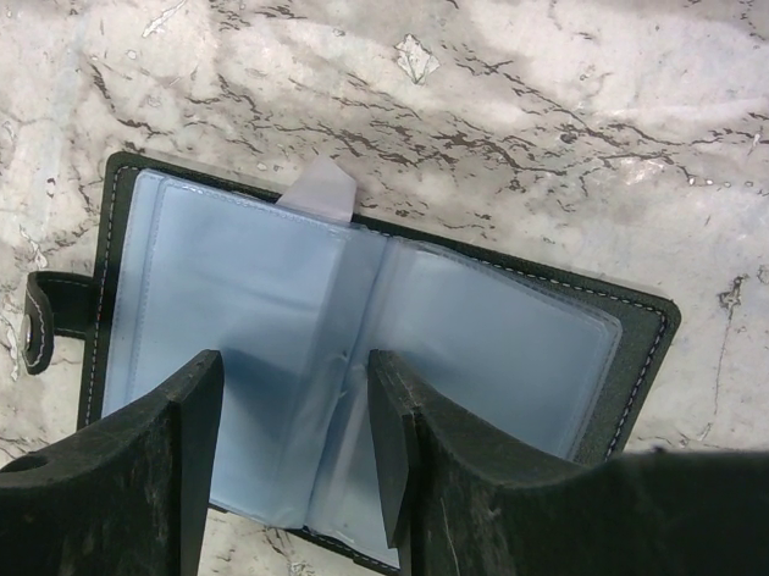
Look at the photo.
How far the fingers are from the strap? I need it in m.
0.068
